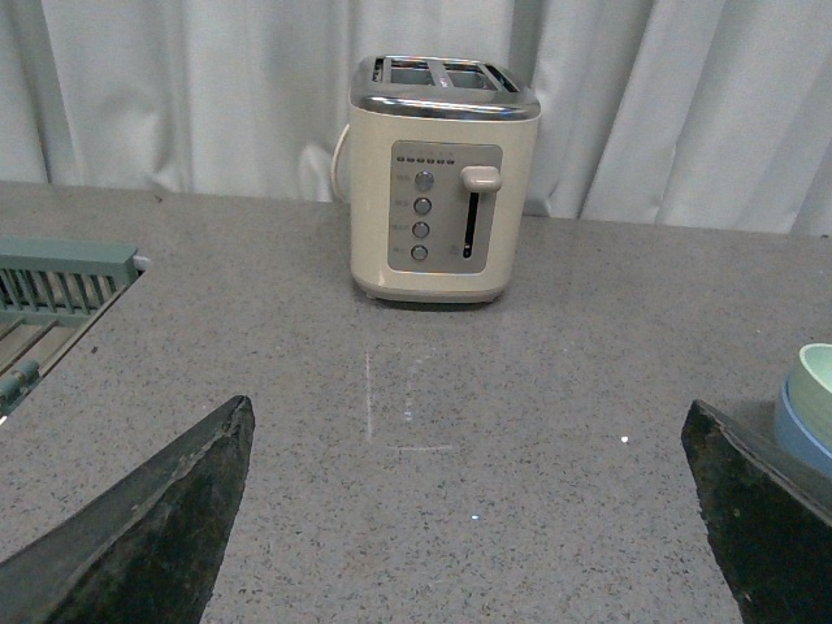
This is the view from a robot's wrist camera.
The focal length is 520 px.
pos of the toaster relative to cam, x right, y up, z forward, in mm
[21, 143, 391]
